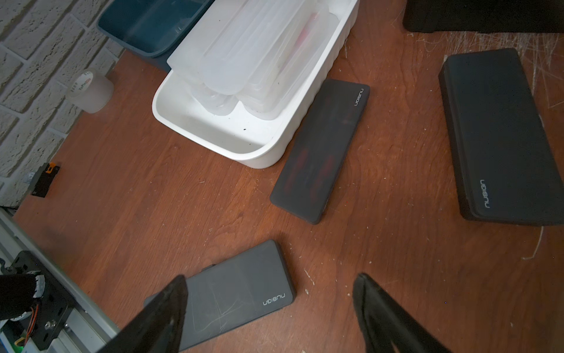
ok so the table at pixel (152, 198) and pixel (126, 330), which one is further away from the camera in this shot
table at pixel (152, 198)
ok so pixel (77, 325) and pixel (111, 146), which one is further away from the camera in this shot
pixel (111, 146)
ok so pixel (353, 61) and pixel (335, 255), which one is further away from the camera in this shot
pixel (353, 61)
Give me the direct distance from pixel (321, 248) to the table at pixel (152, 198). Give it in centimetres. Leave out the unit.
29.3
is the camera less than 10 cm away from pixel (450, 73)
No.
